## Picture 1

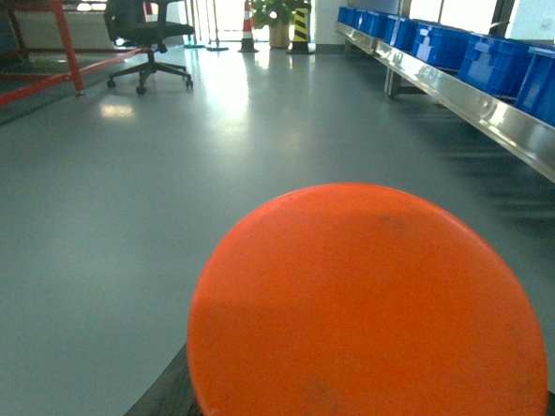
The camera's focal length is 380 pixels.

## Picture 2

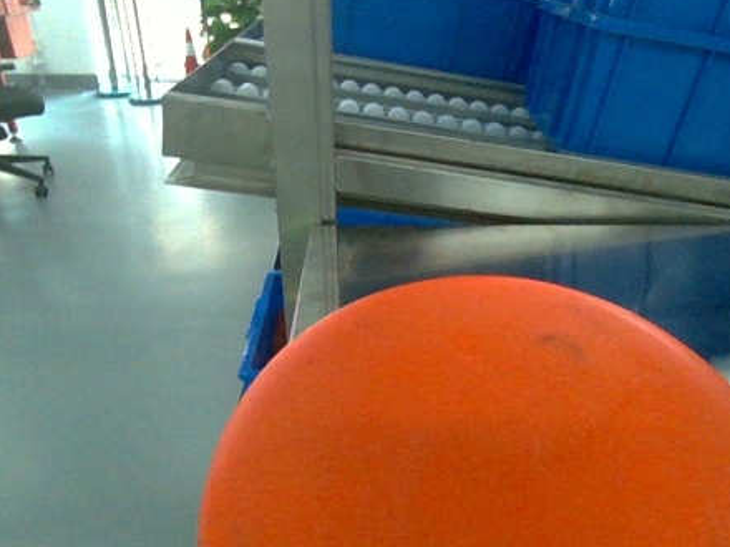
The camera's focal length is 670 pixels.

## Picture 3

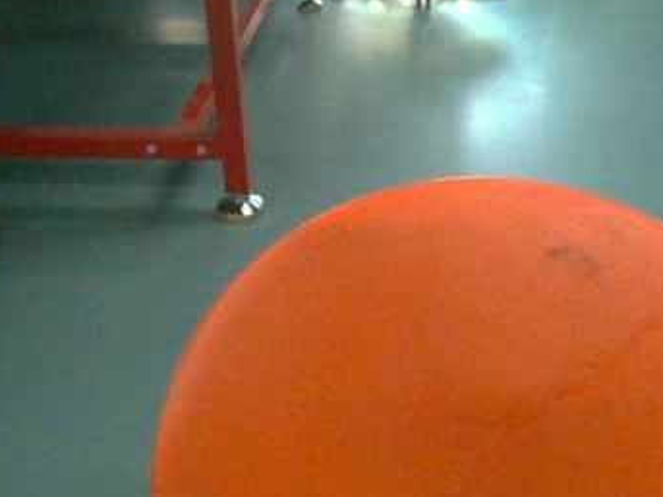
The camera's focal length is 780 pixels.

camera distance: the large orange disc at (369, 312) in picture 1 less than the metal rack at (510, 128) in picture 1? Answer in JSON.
{"answer": true}
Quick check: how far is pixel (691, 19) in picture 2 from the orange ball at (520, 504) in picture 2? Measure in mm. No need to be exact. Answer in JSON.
{"answer_mm": 844}
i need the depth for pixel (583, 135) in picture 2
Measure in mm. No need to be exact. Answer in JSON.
{"answer_mm": 829}
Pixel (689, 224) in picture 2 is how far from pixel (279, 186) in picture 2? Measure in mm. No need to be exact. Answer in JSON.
{"answer_mm": 475}
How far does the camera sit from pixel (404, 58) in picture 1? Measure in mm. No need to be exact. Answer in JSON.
{"answer_mm": 1864}
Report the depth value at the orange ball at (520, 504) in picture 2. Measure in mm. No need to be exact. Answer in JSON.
{"answer_mm": 61}
